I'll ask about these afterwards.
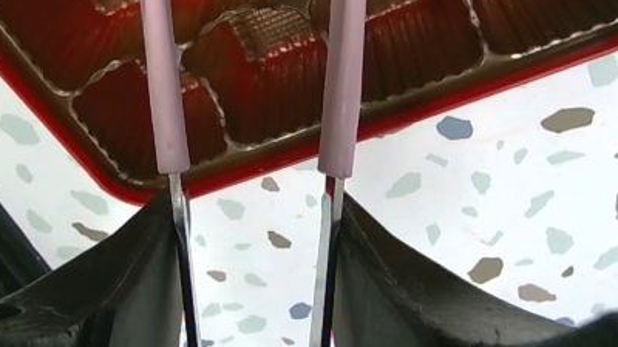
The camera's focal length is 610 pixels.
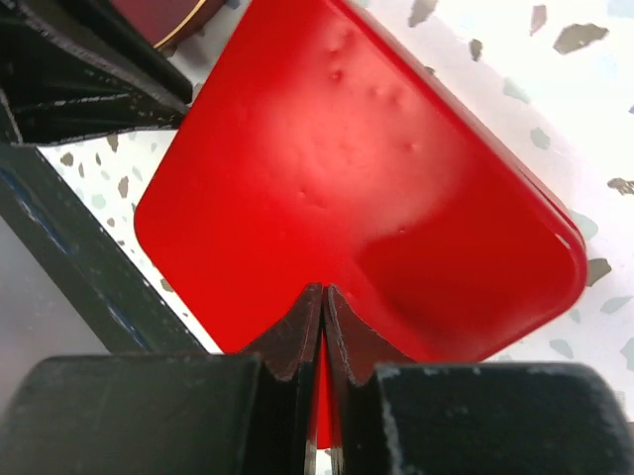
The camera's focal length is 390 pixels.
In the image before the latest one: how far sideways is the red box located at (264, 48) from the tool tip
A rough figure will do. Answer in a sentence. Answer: The arm's lateral step to align the jaws with the red box located at (264, 48) is 3mm to the right.
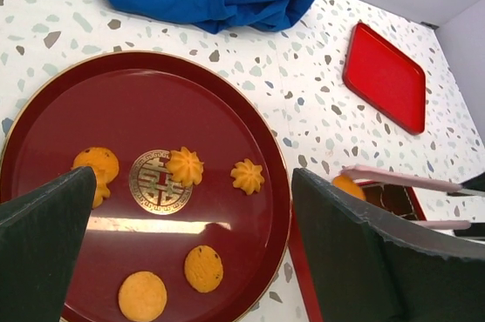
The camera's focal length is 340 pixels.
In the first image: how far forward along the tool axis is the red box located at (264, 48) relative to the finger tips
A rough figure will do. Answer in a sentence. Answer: Only counting the approach direction, the red box located at (264, 48) is forward of the fingertip plane by 91mm.
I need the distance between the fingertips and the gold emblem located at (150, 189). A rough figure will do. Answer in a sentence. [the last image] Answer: From the end effector fingertips to the gold emblem located at (150, 189) it is 217mm.
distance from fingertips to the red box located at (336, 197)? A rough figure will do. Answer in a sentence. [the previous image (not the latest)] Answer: The Euclidean distance from the gripper fingertips to the red box located at (336, 197) is 46mm.
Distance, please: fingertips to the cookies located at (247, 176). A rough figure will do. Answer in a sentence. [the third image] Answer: Measured from the fingertips, the cookies located at (247, 176) are 260mm away.
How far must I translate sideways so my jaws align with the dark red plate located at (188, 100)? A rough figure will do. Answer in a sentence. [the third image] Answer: The lateral move that lines the hand up with the dark red plate located at (188, 100) is 18mm to the left.
